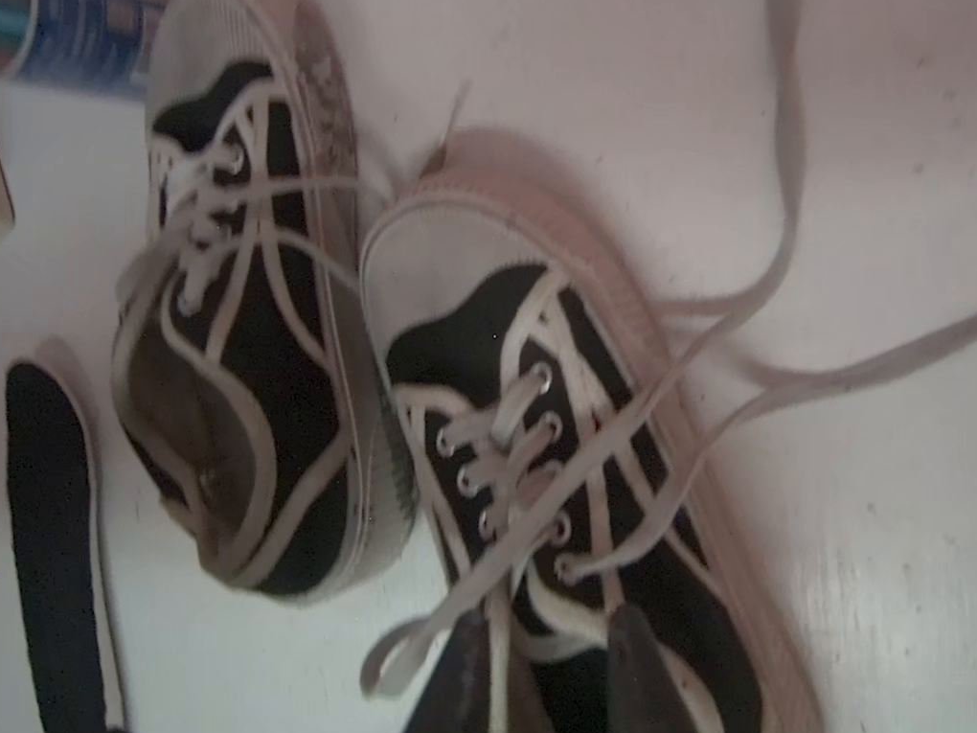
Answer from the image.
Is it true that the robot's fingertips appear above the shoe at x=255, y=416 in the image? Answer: no
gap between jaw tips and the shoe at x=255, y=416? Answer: 17.0 centimetres
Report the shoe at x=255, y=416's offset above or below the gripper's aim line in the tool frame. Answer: down: 5.4 centimetres
